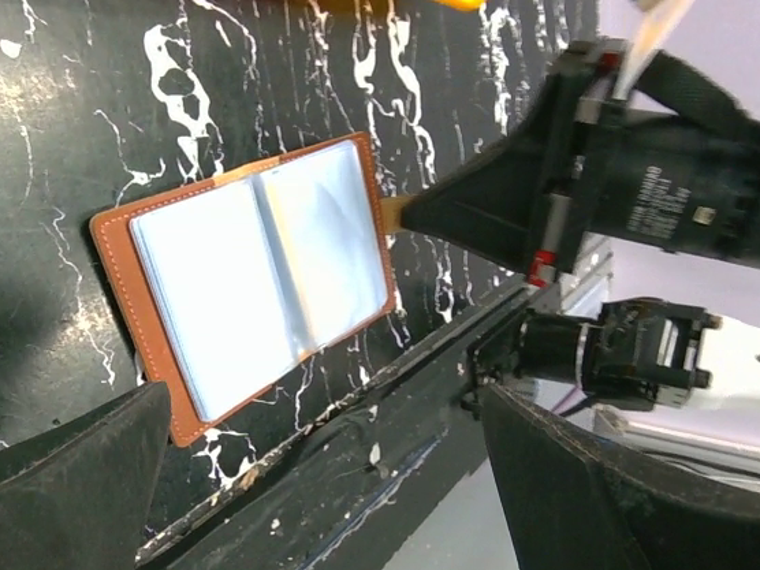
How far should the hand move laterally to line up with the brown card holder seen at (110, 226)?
left by 3.2 inches

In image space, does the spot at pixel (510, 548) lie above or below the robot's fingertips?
below

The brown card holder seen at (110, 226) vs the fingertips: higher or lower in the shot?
higher

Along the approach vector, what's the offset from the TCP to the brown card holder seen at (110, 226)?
3.0 inches

